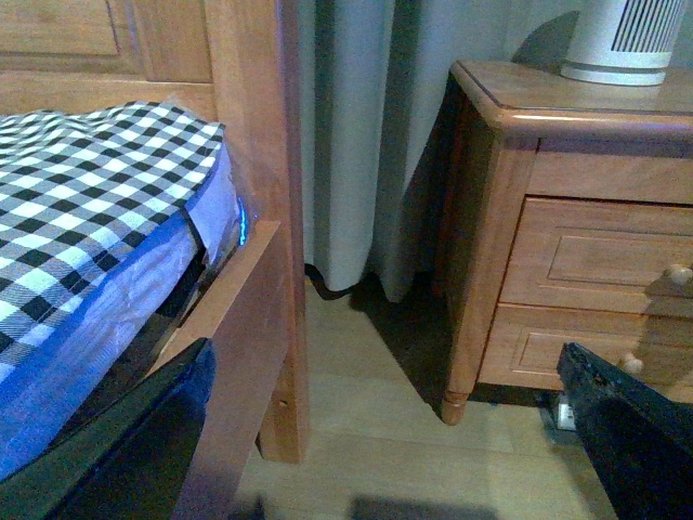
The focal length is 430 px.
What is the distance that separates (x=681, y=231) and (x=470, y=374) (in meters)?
0.300

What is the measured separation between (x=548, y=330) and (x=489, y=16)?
1.611 feet

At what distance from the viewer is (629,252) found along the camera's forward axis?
47.4 centimetres

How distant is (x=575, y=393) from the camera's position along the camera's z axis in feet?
0.309

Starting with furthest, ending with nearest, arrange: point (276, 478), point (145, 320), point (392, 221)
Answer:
point (392, 221)
point (276, 478)
point (145, 320)

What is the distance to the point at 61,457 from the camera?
64 millimetres

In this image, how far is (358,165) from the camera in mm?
801

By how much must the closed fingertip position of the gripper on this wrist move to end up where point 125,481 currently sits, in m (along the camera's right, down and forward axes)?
(-0.044, 0.013, -0.033)

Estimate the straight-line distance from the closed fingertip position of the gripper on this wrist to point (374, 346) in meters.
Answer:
0.747

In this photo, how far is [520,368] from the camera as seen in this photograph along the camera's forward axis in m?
0.593

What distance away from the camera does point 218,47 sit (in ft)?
1.087

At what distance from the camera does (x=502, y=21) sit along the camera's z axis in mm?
679

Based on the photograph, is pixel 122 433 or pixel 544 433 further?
pixel 544 433

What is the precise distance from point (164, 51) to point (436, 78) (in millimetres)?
477

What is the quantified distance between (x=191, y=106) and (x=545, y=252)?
0.398 meters

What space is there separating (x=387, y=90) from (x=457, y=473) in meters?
0.635

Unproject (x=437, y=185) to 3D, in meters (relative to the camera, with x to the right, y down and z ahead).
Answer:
(0.177, -0.155, 0.834)

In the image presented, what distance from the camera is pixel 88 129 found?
307mm

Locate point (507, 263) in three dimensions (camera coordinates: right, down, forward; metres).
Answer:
(0.187, -0.003, 0.501)

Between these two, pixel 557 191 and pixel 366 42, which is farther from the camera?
pixel 366 42

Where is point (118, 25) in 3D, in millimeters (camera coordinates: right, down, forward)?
(-182, -192, 341)

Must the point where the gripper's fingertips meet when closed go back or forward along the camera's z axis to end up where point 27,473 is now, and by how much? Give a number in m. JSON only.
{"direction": "back", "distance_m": 0.040}

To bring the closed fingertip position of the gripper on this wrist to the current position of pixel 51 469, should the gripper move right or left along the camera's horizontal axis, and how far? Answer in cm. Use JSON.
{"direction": "left", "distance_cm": 5.2}

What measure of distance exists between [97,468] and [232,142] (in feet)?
1.117

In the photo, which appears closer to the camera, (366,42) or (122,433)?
(122,433)

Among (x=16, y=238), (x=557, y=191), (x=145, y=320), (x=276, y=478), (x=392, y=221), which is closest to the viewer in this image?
(x=16, y=238)

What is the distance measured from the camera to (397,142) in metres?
0.782
